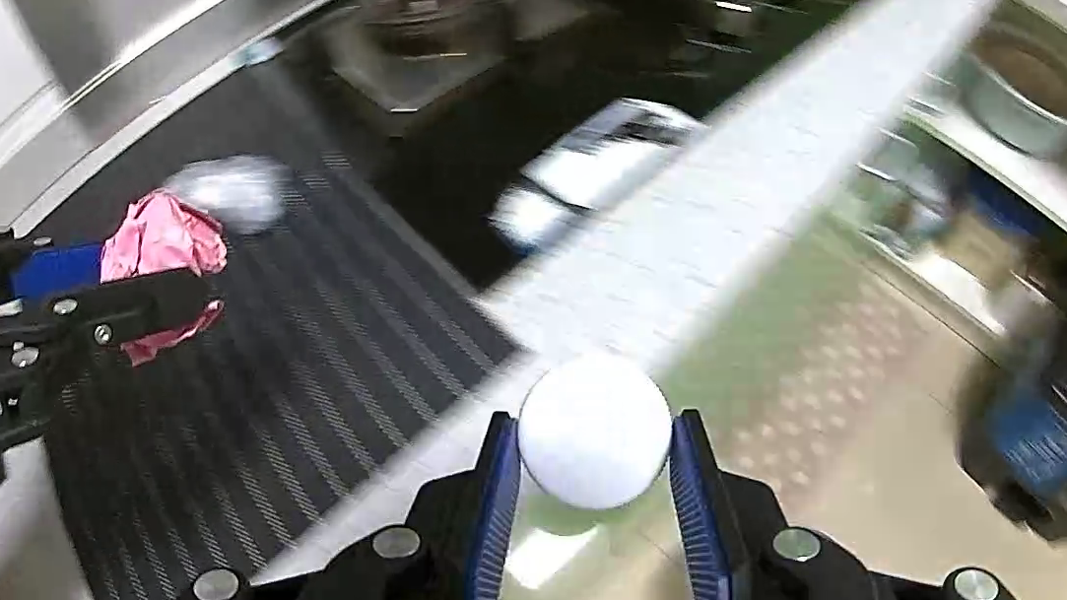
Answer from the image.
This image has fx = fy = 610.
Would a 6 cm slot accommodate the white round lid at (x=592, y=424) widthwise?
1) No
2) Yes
2
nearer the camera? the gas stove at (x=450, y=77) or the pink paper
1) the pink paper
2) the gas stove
1
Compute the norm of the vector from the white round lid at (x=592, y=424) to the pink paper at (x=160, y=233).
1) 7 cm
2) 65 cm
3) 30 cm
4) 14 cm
4
